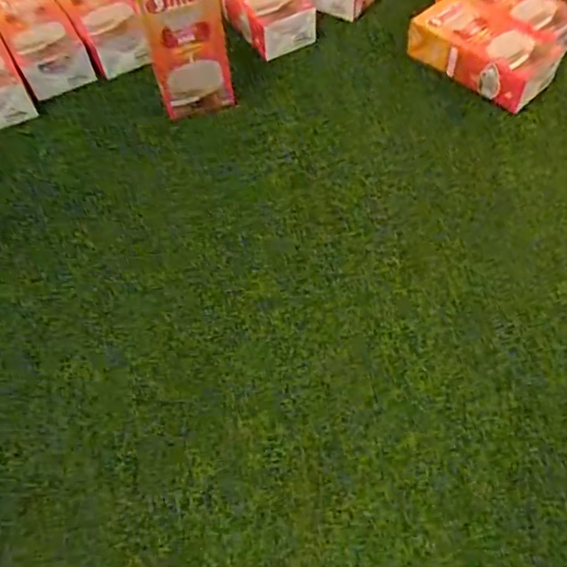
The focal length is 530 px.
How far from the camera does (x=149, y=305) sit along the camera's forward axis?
1.953 feet

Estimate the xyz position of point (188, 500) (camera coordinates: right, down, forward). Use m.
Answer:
(-0.087, 0.199, 0.489)

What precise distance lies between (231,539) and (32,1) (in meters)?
0.790

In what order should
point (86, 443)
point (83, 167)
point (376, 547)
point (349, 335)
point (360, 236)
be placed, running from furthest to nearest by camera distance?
point (83, 167), point (360, 236), point (349, 335), point (86, 443), point (376, 547)

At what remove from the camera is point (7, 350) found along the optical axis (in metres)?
0.570

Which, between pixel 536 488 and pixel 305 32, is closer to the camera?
pixel 536 488

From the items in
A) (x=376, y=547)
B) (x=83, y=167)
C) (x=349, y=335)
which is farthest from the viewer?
(x=83, y=167)

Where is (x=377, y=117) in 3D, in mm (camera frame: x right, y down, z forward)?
(131, -232, 746)

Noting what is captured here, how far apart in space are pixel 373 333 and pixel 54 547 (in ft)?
1.189

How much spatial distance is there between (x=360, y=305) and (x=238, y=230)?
17.4 cm

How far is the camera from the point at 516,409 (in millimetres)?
530

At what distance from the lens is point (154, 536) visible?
47.5 cm

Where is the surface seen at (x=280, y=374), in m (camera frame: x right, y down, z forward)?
(-0.003, 0.095, 0.553)

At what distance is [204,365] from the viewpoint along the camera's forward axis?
1.833 ft

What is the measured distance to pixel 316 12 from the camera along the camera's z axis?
0.788 metres

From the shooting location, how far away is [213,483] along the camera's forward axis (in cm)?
49.6

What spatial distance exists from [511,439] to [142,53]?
66.8 centimetres

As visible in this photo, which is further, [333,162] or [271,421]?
[333,162]

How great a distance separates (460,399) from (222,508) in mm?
253

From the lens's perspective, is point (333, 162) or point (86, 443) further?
point (333, 162)

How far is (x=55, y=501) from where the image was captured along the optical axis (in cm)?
49.4

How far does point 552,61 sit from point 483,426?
1.697 feet

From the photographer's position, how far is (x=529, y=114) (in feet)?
2.404
